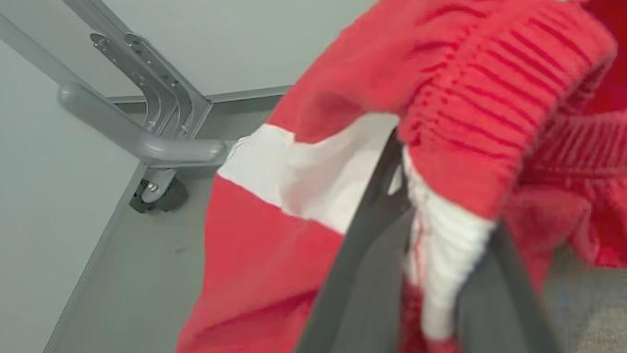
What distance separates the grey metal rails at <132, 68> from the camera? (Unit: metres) 0.800 metres
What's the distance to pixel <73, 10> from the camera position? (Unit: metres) 0.705 metres
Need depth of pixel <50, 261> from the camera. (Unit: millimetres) 709 millimetres
